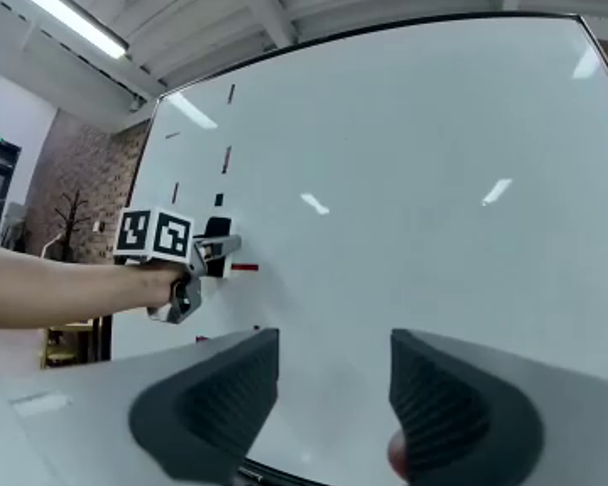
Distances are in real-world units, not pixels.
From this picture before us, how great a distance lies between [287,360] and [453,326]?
260mm

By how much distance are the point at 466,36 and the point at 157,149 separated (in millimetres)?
836

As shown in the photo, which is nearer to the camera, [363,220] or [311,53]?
[363,220]

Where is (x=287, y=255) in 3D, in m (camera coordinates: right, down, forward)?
(-0.027, 0.022, 0.438)

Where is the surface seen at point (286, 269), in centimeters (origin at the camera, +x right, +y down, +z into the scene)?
(-3.0, 4.5, 43.6)

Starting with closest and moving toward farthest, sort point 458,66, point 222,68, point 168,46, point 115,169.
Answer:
point 458,66
point 168,46
point 222,68
point 115,169

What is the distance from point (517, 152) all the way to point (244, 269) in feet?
1.653

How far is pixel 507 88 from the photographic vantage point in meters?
0.304

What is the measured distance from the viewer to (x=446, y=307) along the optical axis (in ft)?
1.055

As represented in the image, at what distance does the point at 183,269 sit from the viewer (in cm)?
35.2

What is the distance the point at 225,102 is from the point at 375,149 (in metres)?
0.425

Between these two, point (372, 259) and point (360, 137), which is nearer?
point (372, 259)

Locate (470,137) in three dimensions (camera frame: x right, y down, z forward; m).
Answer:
(0.262, -0.161, 0.329)

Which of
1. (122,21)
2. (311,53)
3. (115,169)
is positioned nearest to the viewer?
(311,53)

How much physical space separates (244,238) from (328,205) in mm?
177

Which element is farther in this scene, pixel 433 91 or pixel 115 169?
pixel 115 169

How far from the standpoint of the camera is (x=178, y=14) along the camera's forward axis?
1392 mm

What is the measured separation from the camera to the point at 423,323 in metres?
0.333

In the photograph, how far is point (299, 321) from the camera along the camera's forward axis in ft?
1.353

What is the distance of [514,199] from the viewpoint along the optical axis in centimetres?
29.4

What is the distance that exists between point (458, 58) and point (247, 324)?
631mm

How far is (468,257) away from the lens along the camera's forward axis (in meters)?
0.316

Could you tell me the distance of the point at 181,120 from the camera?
0.650 m
